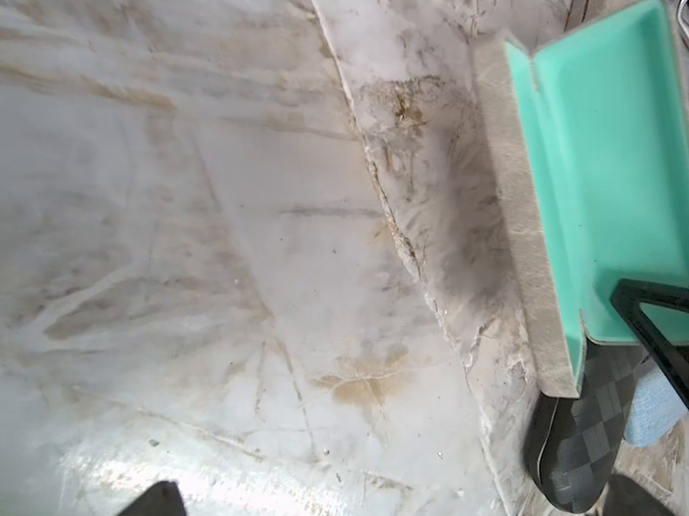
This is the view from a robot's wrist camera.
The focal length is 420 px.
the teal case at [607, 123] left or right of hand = right
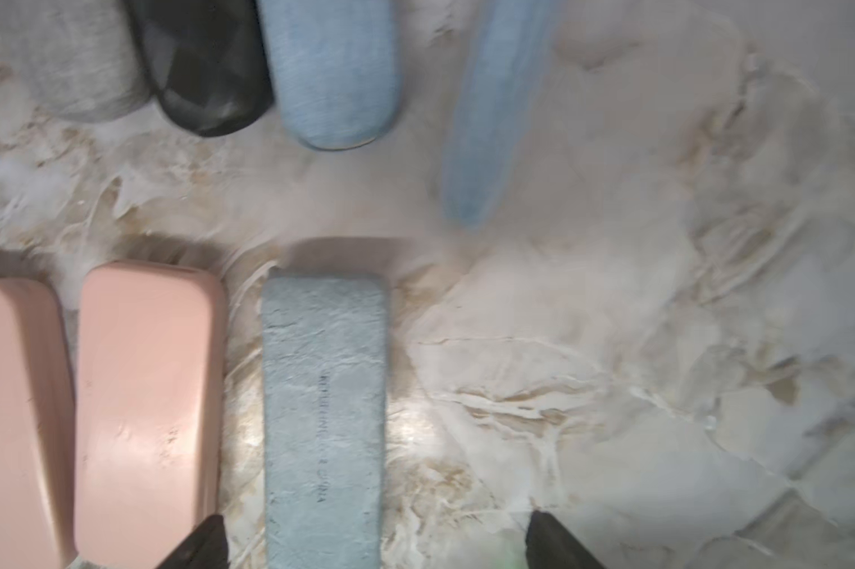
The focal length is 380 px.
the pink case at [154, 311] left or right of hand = left
